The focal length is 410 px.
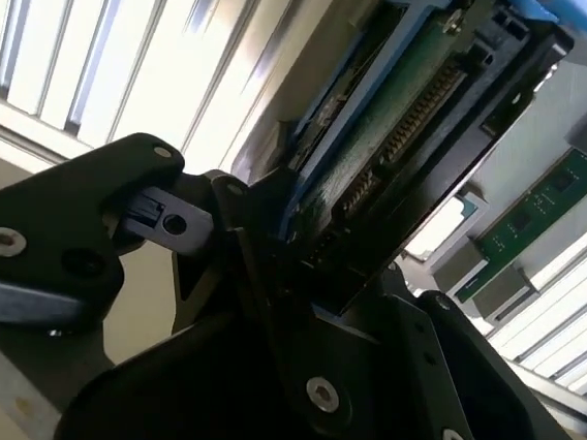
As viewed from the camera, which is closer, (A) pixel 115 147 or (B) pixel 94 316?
(B) pixel 94 316

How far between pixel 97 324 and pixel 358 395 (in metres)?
0.049

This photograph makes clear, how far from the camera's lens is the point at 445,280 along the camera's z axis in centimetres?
27.1

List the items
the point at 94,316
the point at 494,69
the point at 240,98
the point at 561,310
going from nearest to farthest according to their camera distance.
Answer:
1. the point at 94,316
2. the point at 494,69
3. the point at 240,98
4. the point at 561,310

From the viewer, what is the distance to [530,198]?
0.242m

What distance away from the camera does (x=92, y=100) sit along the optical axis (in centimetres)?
24.0

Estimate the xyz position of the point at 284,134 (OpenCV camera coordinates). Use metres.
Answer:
(-0.005, -0.045, 0.215)

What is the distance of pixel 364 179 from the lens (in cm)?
10.4

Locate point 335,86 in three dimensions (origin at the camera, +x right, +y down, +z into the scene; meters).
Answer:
(0.019, -0.060, 0.184)

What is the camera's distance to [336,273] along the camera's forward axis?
0.346 feet

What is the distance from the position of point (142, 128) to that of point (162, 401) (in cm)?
21.5

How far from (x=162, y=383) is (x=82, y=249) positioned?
2.8 cm

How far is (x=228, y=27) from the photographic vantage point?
0.213 metres

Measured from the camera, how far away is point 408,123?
0.098 meters

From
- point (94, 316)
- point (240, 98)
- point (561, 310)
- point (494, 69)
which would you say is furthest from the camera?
point (561, 310)

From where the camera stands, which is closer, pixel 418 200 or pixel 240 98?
pixel 418 200

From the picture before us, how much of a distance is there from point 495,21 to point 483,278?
202 millimetres

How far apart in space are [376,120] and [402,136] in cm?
1.6

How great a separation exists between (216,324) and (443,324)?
0.203 feet

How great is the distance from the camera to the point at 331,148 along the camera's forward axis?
0.130 metres

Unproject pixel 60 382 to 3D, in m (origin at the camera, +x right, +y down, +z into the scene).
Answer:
(-0.035, 0.024, 0.061)

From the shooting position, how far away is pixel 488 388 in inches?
3.71

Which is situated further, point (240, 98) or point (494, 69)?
point (240, 98)
